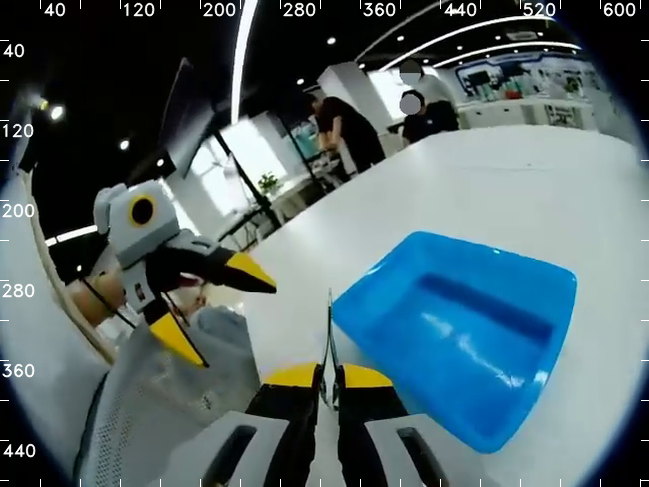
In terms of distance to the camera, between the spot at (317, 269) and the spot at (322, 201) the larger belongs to the spot at (322, 201).
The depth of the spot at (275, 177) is 316.4 cm.
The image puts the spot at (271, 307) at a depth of 34.7 cm.
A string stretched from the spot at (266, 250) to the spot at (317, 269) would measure 31.2 cm.
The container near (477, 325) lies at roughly 14.2 cm from the camera.
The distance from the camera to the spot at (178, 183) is 326.9 cm.
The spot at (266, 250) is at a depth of 63.3 cm.
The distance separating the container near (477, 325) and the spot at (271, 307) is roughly 30.2 cm.
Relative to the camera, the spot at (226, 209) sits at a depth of 376.4 cm.
